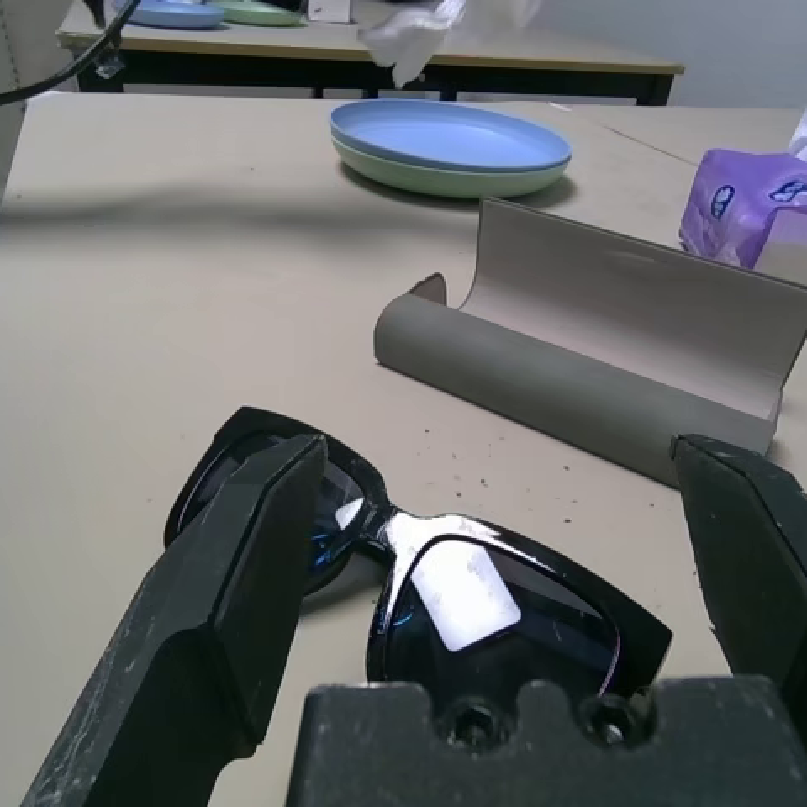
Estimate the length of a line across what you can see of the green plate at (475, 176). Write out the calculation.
Actual size ≈ 15.0 cm
Endpoints: (344, 163), (550, 184)
Size in the image = √((550 - 344)² + (184 - 163)²) = 207 px
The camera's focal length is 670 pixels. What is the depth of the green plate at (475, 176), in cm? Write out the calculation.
Distance from the camera = focal length · actual size / size in the image = 670 · 15.0 / 207 = 48.6 cm
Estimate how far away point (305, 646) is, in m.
0.16
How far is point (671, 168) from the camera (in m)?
0.63
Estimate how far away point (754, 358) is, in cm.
28.3
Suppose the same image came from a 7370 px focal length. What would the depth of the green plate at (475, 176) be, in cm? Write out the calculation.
Distance from the camera = focal length · actual size / size in the image = 7370 · 15.0 / 207 = 534.1 cm
